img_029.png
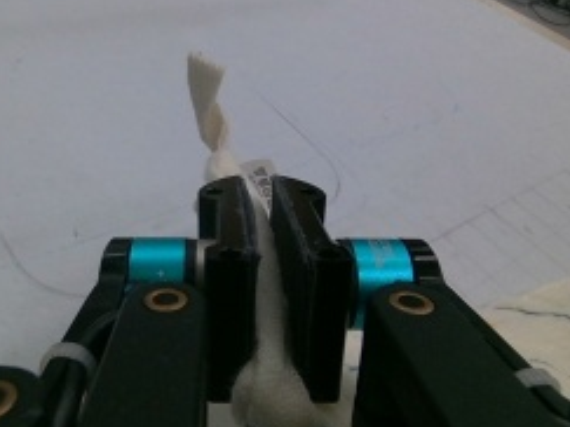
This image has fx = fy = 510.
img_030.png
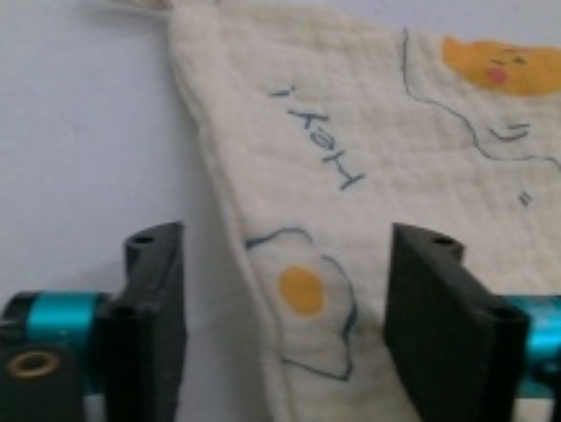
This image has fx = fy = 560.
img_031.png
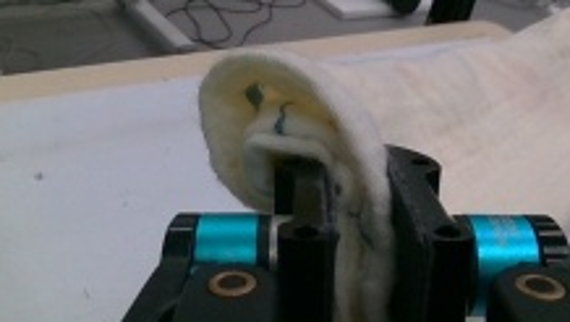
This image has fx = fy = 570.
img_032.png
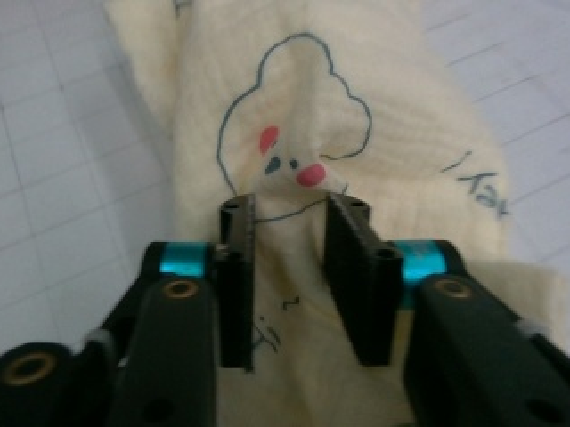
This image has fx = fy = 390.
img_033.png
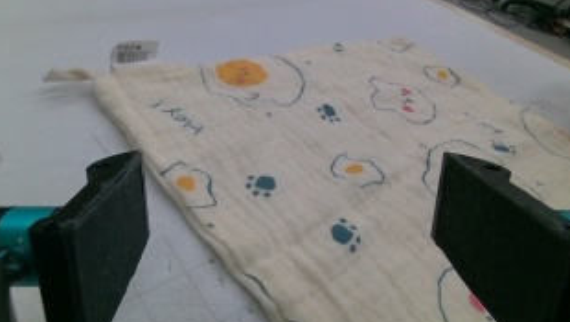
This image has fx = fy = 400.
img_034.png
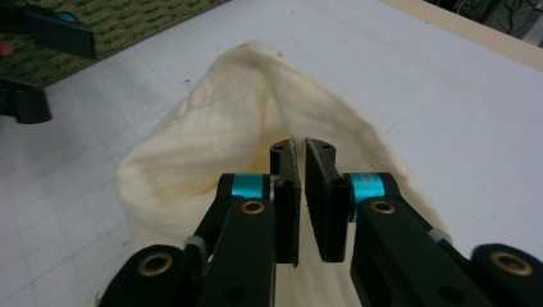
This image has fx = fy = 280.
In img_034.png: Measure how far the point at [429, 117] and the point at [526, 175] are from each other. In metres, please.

0.073

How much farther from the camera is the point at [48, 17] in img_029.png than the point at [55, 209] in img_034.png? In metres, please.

0.064

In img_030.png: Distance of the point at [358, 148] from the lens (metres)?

0.137

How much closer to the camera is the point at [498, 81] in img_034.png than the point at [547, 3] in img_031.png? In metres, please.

2.736

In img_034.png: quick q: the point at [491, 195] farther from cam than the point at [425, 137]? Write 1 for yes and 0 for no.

0

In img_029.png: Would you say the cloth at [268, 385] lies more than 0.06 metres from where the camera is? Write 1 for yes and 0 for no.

1

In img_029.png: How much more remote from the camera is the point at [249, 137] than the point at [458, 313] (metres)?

0.162

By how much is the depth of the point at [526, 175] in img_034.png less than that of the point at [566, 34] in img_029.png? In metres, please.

2.609

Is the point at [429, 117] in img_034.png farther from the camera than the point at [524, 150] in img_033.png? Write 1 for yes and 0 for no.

0

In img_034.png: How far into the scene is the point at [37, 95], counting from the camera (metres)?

0.144

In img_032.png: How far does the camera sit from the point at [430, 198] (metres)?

0.109

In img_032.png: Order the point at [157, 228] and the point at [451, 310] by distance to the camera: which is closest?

point at [451, 310]

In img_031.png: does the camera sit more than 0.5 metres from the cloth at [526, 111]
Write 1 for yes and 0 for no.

0

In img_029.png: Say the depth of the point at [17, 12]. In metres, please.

0.253

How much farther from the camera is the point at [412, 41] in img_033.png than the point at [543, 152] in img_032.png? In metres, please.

0.256

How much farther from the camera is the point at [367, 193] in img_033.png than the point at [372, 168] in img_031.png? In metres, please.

0.122

